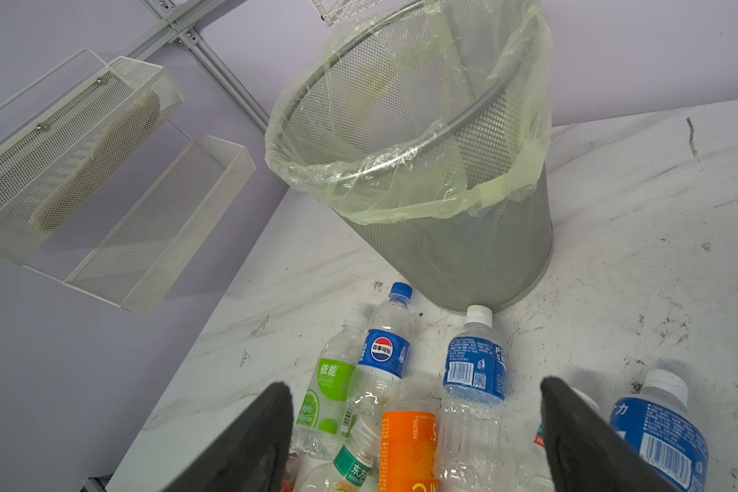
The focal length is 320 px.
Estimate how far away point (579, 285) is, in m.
0.383
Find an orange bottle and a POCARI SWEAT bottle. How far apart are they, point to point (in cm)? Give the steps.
Orange bottle: pixel (409, 485), depth ≈ 29.4 cm
POCARI SWEAT bottle: pixel (475, 361), depth ≈ 32.6 cm
Offset in the image plane ≈ 11.6 cm
Depth offset = 32.6 - 29.4 = 3.2 cm
Distance = sqrt(offset in the image plane^2 + depth offset^2) = sqrt(11.6^2 + 3.2^2) = 12.0 cm
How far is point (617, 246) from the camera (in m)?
0.389
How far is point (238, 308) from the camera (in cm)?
65.4
